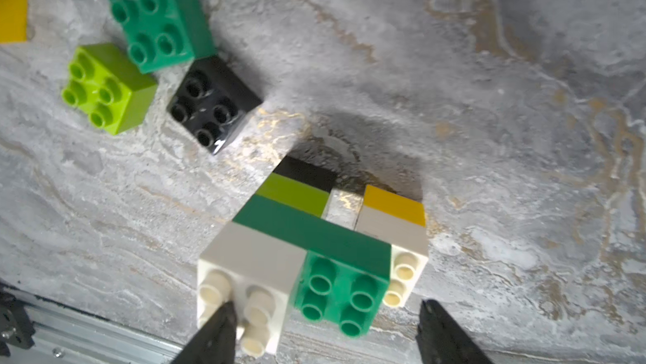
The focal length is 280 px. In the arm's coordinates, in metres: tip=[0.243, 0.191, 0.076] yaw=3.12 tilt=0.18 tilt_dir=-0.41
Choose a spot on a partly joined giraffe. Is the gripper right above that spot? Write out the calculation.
Partly joined giraffe: at (312, 234)
Spot straight below the gripper: (338, 291)
Offset right in the image ≈ -0.011 m
Offset up in the image ≈ 0.017 m
Image right, in the arm's axes = (cos(yaw), sin(yaw)) = (cos(3.12), sin(3.12)) = (-1.000, 0.022)
Image up, in the arm's axes = (-sin(yaw), cos(yaw)) = (-0.022, -1.000)
Move = offset right × image right + offset up × image up = -0.011 × (-1.000, 0.022) + 0.017 × (-0.022, -1.000) = (0.011, -0.017) m
New position = tip + move = (0.243, 0.191) + (0.011, -0.017) = (0.254, 0.174) m
Length of the move = √(0.011² + (-0.017)²) = 0.02025 m
Lined up (within 0.02 m)? 0.02025 ≥ 0.02, so no
